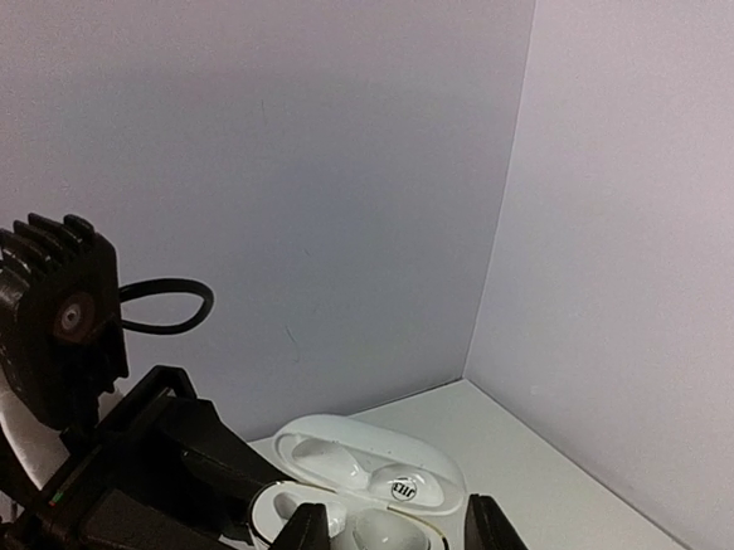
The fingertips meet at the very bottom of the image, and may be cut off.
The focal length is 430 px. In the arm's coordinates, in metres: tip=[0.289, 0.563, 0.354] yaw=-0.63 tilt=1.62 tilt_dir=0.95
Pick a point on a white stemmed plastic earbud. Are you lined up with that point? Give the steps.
White stemmed plastic earbud: pixel (390, 540)
Where the gripper would land if lowered straight down: (389, 533)
Offset right in the picture ≈ 0.000 m
Offset up in the picture ≈ -0.002 m
Picture right, in the arm's axes = (cos(yaw), sin(yaw)) = (cos(-0.63), sin(-0.63)) = (0.808, -0.589)
Picture up, in the arm's axes = (-sin(yaw), cos(yaw)) = (0.589, 0.808)
Move = offset right × picture right + offset up × picture up = 0.000 × (0.808, -0.589) + (-0.002) × (0.589, 0.808) = (-0.001, -0.002) m
New position = tip + move = (0.289, 0.563) + (-0.001, -0.002) = (0.288, 0.561) m
Distance to move = √((-0.001)² + (-0.002)²) = 0.002 m
Lined up (within 0.02 m)? 0.002 < 0.02, so yes
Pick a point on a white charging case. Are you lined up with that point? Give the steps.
White charging case: pixel (354, 466)
Where the gripper would land if lowered straight down: (389, 533)
Offset right in the picture ≈ -0.010 m
Offset up in the picture ≈ 0.017 m
Picture right, in the arm's axes = (cos(yaw), sin(yaw)) = (cos(-0.63), sin(-0.63)) = (0.808, -0.589)
Picture up, in the arm's axes = (-sin(yaw), cos(yaw)) = (0.589, 0.808)
Move = offset right × picture right + offset up × picture up = -0.010 × (0.808, -0.589) + 0.017 × (0.589, 0.808) = (0.002, 0.020) m
New position = tip + move = (0.289, 0.563) + (0.002, 0.020) = (0.291, 0.583) m
Distance to move = √(0.002² + 0.020²) = 0.02010 m
Lined up (within 0.02 m)? 0.02010 ≥ 0.02, so no
